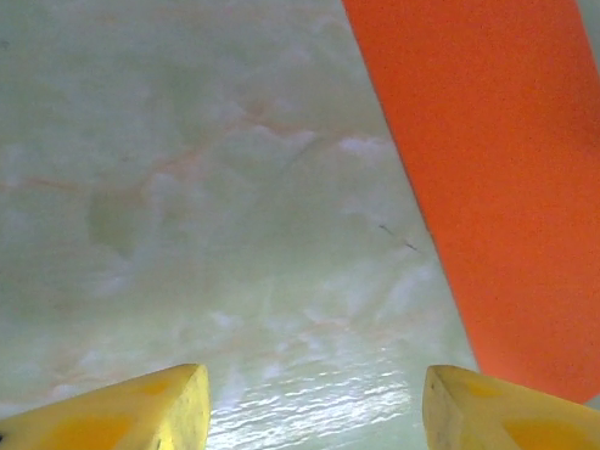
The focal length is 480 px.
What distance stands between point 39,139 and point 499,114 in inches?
6.39

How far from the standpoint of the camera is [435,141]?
17.7 cm

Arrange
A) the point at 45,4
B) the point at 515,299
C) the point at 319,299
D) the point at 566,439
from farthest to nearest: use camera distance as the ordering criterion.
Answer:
1. the point at 515,299
2. the point at 319,299
3. the point at 45,4
4. the point at 566,439

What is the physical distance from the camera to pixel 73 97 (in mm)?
137

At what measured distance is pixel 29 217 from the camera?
0.135 meters

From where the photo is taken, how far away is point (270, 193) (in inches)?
6.19

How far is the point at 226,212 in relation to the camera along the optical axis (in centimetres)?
15.3

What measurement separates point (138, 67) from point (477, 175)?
12.8 centimetres

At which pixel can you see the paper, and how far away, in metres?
[505,150], 0.188 metres

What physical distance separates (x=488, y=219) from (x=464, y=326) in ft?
0.141

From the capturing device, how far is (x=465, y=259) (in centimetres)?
18.4

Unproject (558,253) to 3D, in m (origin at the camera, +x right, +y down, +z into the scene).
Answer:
(0.109, 0.012, 0.199)

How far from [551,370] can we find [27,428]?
199 millimetres

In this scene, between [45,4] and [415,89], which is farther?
[415,89]

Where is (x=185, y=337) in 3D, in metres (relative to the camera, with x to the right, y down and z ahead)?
(-0.035, 0.035, 0.150)

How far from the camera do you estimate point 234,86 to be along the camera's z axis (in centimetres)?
15.2

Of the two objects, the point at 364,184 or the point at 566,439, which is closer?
the point at 566,439

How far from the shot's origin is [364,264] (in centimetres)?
16.9
